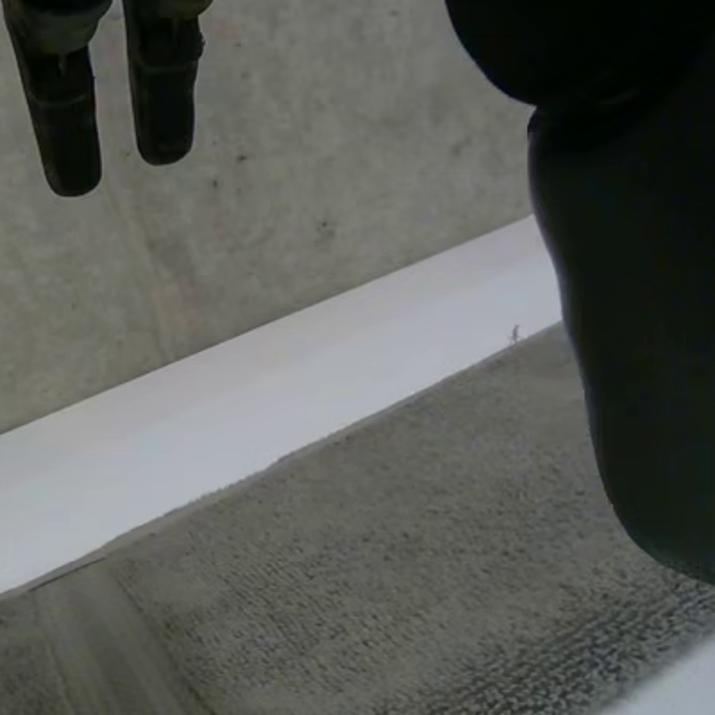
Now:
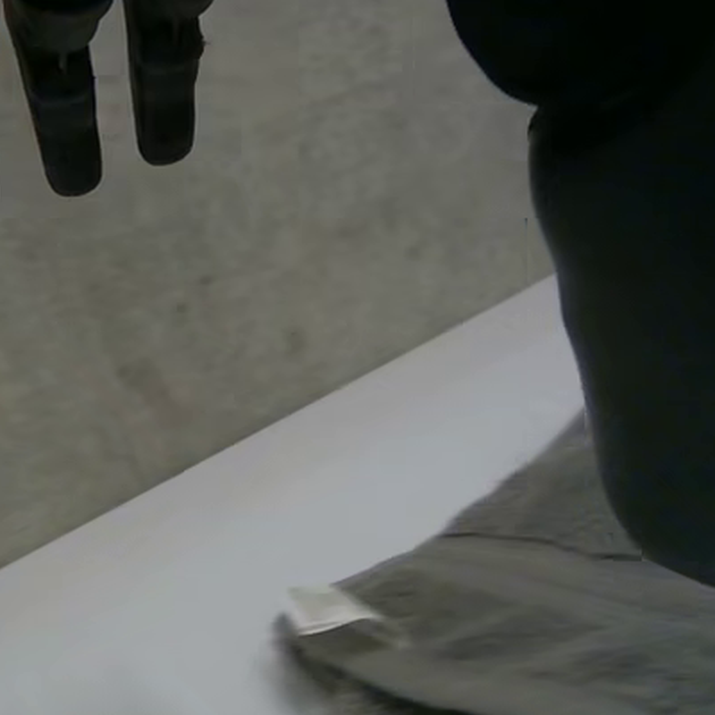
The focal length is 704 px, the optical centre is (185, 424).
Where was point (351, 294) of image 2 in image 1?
[387, 187]
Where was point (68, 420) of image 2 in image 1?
[94, 288]
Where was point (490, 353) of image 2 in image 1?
[523, 255]
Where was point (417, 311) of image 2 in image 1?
[452, 212]
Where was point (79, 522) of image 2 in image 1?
[98, 390]
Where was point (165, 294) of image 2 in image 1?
[200, 167]
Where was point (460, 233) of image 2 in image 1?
[507, 134]
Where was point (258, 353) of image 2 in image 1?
[288, 238]
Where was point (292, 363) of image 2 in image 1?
[320, 253]
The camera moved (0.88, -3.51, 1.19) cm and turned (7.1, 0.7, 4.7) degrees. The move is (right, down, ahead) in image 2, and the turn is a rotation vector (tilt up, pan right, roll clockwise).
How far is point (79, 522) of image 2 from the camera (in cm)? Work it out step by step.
Match in image 1: (98, 390)
Lens distortion: small
With the camera's turn undone = (98, 390) rotated by (-7.1, -0.7, -4.7) degrees = (90, 485)
Parallax in y = 485 − 522 = -37 px
Pixels from centre = 485 − 424 = 61 px
Depth = (focal length × move down − pixels from centre × move ahead) ÷ parallax = (704 × (-3.51) − 61 × 1.19) ÷ (-37) = (-2471.04 − 72.59) ÷ (-37) = -2543.63 ÷ (-37) = 68.7 cm
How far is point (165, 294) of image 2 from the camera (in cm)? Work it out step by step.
Match in image 1: (200, 167)
Lens distortion: small
With the camera's turn undone = (200, 167) rotated by (-7.1, -0.7, -4.7) degrees = (174, 262)
Parallax in y = 262 − 294 = -32 px
Pixels from centre = 262 − 424 = -162 px
Depth = (focal length × move down − pixels from centre × move ahead) ÷ parallax = (704 × (-3.51) − (-162) × 1.19) ÷ (-32) = (-2471.04 − (-192.78)) ÷ (-32) = -2278.26 ÷ (-32) = 71.2 cm
